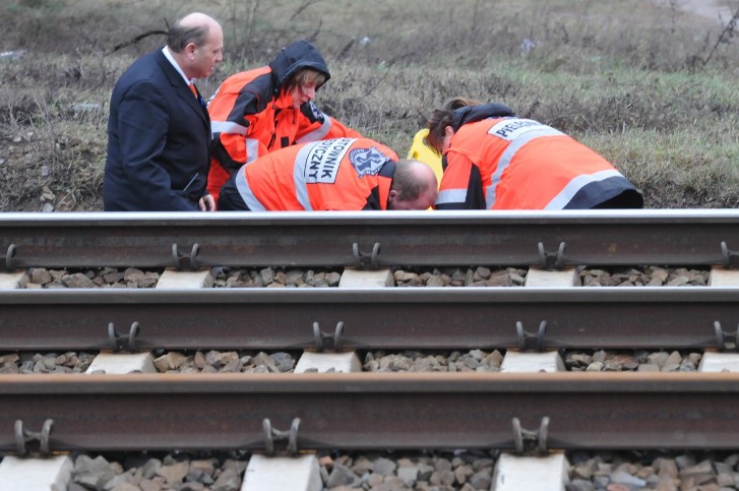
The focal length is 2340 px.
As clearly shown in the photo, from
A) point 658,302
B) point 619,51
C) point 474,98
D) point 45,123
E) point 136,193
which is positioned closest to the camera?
point 658,302

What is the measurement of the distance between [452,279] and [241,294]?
1.45m

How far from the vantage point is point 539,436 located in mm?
7292

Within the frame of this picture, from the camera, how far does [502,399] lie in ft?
24.9

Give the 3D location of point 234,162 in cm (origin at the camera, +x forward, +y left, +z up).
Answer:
(1388, 80, 49)

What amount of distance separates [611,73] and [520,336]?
11.2 meters

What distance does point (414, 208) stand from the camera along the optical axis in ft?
38.6

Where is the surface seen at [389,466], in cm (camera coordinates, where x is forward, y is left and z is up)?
(743, -6, -70)

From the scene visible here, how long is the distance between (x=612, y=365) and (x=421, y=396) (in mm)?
1254

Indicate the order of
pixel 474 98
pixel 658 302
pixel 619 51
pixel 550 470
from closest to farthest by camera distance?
pixel 550 470
pixel 658 302
pixel 474 98
pixel 619 51

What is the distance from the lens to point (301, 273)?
416 inches

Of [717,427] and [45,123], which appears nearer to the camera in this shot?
[717,427]

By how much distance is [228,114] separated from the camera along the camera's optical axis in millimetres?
13805

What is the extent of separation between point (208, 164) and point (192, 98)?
62cm

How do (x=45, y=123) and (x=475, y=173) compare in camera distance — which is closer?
(x=475, y=173)

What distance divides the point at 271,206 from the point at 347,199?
2.06 ft

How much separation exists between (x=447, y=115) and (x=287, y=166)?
144cm

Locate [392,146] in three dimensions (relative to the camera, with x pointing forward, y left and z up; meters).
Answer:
(15.18, -0.15, 0.64)

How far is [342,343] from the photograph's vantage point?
895cm

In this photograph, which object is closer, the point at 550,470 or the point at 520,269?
the point at 550,470

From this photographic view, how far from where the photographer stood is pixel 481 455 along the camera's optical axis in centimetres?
751

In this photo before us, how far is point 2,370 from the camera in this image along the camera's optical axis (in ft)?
29.6

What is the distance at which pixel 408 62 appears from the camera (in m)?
21.6
